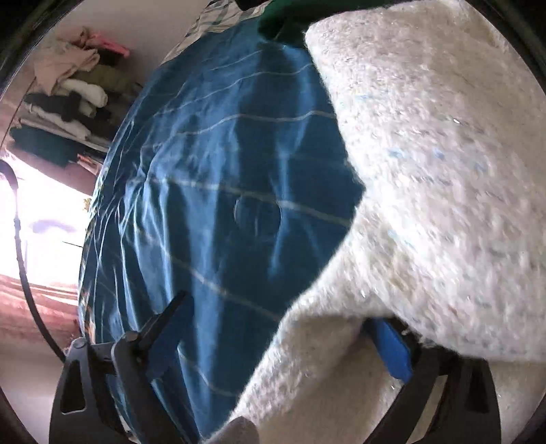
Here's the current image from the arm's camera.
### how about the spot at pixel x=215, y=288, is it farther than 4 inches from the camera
Yep

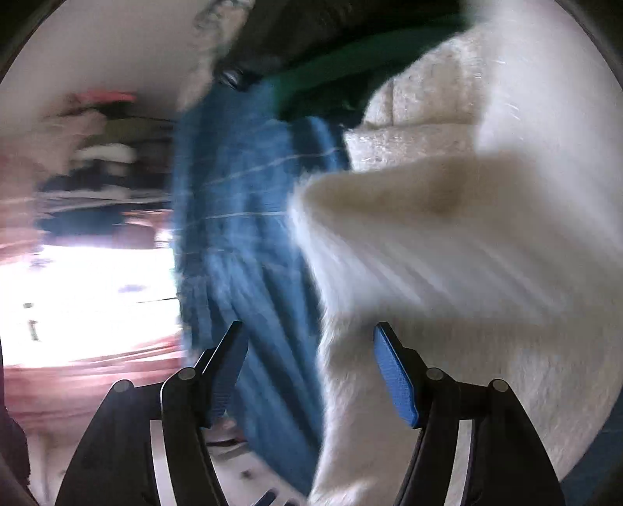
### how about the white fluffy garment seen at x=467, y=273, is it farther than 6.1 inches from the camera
Nope

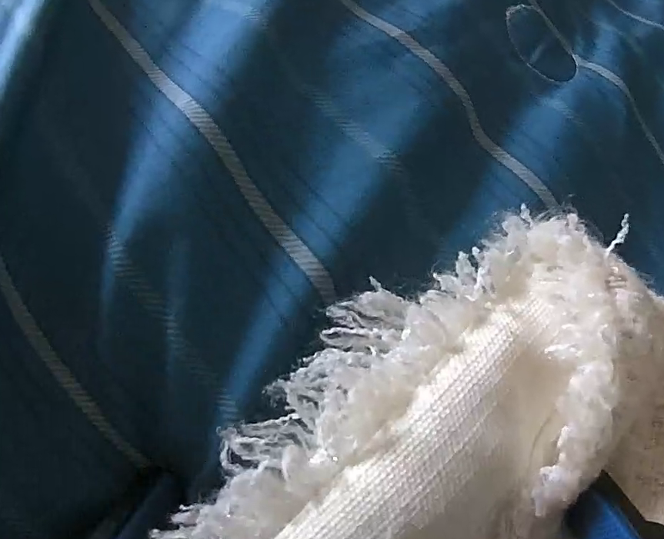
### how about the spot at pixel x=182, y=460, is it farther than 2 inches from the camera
Yep

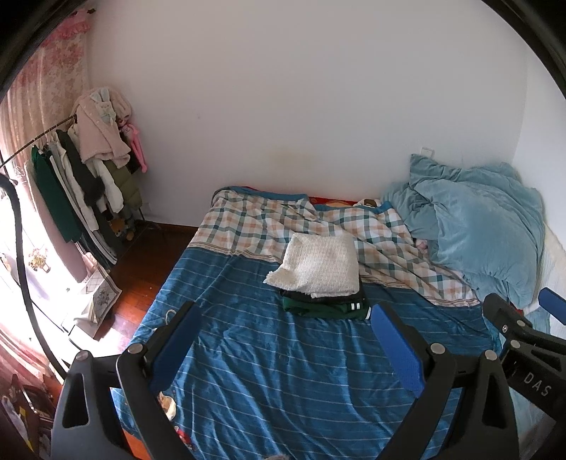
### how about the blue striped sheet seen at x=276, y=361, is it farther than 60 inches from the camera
Nope

